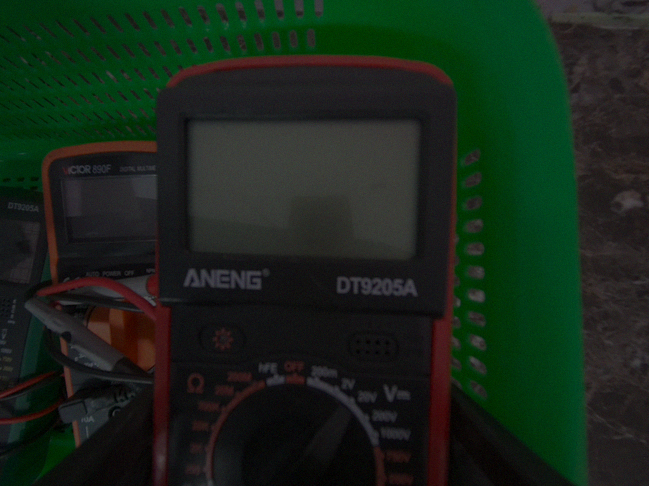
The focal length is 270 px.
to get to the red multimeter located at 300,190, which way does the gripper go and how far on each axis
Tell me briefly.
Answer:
0cm left, 7cm up and 1cm forward, relative to the hand.
